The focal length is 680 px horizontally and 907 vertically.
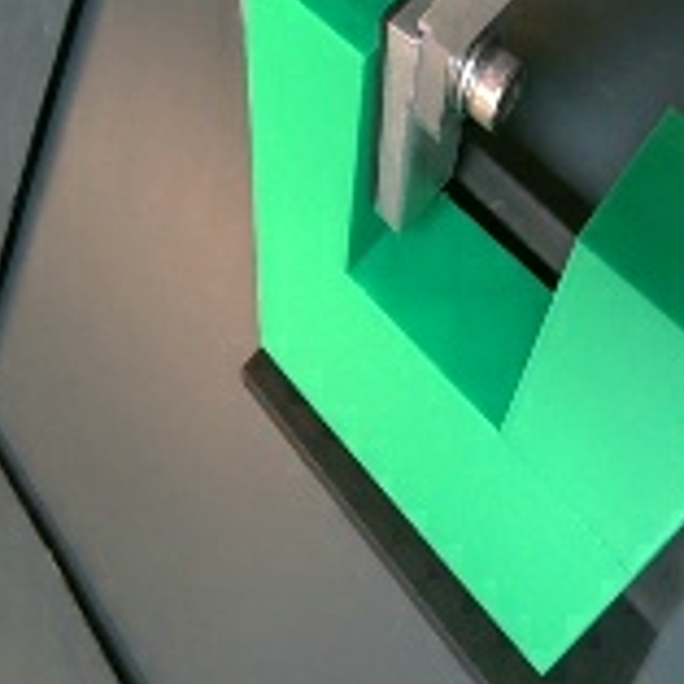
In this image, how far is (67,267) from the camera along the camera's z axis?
299 millimetres

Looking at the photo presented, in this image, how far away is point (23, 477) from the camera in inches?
13.09

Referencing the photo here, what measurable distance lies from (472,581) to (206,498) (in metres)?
0.132

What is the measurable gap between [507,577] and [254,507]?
0.407ft

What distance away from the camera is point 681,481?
105mm

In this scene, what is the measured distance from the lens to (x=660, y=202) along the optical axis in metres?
0.101

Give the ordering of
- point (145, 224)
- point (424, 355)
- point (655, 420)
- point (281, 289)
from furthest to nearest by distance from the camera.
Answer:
1. point (145, 224)
2. point (281, 289)
3. point (424, 355)
4. point (655, 420)

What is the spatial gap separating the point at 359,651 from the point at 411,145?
6.32 inches

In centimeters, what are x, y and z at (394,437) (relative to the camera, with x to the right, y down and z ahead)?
(1.2, 1.6, 16.1)

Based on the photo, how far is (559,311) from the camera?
106mm

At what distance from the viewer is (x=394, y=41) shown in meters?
0.109

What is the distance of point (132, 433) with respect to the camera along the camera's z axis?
289mm

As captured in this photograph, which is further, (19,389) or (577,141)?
(19,389)

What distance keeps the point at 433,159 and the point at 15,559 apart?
0.270 metres

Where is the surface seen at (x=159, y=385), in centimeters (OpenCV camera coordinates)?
(-7.5, 1.3, 27.8)

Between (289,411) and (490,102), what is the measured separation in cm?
11.2

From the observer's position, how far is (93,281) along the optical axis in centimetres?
29.1

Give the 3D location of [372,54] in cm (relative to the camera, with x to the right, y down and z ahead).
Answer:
(0.5, -3.6, 11.1)

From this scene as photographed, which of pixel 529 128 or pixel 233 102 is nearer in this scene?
pixel 529 128

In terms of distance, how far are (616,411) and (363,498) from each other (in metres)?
0.097

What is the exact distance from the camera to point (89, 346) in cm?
29.7

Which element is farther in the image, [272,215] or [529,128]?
[529,128]

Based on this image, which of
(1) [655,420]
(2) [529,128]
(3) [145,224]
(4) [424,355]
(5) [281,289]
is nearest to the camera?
(1) [655,420]
